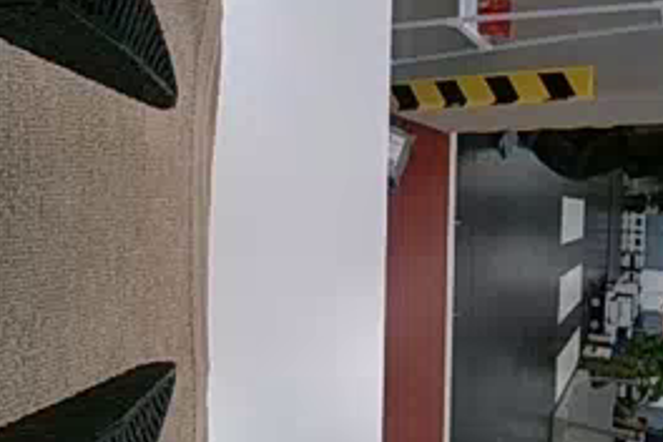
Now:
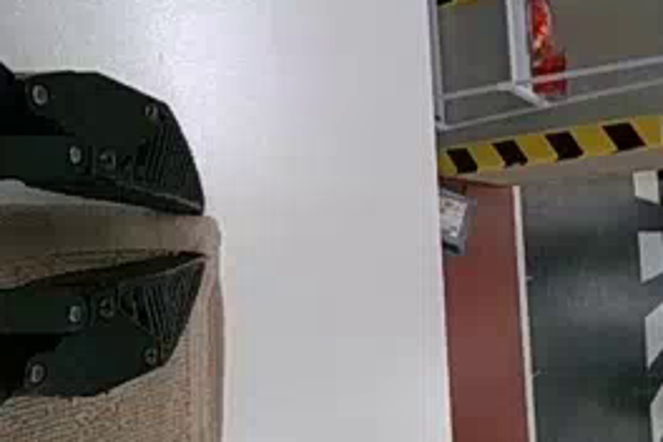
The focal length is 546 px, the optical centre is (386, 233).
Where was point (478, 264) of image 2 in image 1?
[412, 204]
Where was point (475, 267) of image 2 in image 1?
[409, 206]
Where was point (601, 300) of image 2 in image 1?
[522, 255]
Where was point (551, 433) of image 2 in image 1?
[465, 370]
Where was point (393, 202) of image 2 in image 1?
[353, 30]
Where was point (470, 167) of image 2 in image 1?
[412, 103]
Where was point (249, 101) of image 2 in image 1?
out of view
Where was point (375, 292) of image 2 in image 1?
[334, 98]
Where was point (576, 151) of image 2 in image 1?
[512, 96]
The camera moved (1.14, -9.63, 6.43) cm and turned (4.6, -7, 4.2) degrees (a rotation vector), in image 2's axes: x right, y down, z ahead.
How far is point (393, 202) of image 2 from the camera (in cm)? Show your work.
Same point in image 1: (353, 30)
Lens distortion: small
With the camera's turn undone = (353, 30) rotated by (-4.6, 7, -4.2) degrees = (407, 79)
Parallax in y = 79 - 202 = -123 px
Pixels from centre = 79 - 233 = -154 px
Depth = (focal length × move down - pixels from centre × move ahead) / parallax = (546 × (-9.63) - (-154) × 6.43) / (-123) = (-5257.98 - (-990.22)) / (-123) = -4267.76 / (-123) = 34.7 cm
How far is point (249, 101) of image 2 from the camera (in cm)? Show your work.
Same point in image 1: out of view, so can't triangulate
Depth ≈ 25.0 cm
